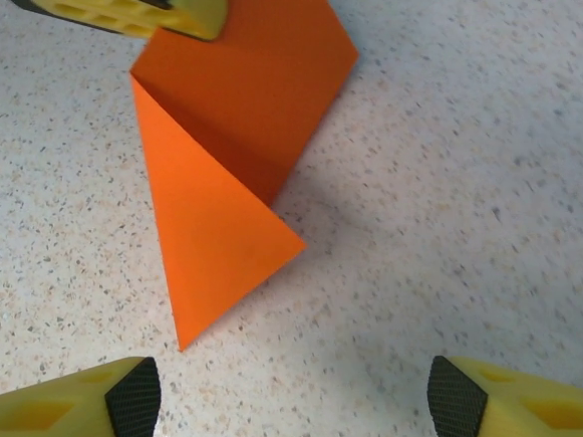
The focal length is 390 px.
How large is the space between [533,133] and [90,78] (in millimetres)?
279

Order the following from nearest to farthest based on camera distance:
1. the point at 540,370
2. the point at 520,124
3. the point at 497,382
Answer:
the point at 497,382 → the point at 540,370 → the point at 520,124

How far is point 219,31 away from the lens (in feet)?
0.52

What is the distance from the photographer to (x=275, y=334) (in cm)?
19.5

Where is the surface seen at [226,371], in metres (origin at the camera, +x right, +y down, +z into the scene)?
(-0.032, 0.076, 0.192)

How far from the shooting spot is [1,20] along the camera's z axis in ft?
0.99

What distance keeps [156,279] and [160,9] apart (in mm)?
136

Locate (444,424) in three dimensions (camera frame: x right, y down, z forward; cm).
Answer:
(3.3, 4.5, 8.4)

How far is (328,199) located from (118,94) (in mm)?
160

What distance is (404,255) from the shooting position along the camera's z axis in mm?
199

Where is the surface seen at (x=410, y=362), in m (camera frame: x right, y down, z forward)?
(0.056, 0.067, 0.182)

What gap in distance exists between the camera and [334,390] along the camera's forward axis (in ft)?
0.60

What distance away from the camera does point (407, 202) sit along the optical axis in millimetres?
208

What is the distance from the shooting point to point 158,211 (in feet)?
0.54

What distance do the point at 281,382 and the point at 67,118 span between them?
0.22 m

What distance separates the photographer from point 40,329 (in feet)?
0.70

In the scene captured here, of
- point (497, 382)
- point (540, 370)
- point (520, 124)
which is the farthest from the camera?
point (520, 124)

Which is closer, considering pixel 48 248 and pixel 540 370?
pixel 540 370

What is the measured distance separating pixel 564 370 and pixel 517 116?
13.1 centimetres

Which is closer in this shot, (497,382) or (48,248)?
(497,382)

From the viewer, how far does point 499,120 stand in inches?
8.53

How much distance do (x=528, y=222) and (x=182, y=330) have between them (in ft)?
0.59

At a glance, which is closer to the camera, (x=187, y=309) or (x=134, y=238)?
(x=187, y=309)
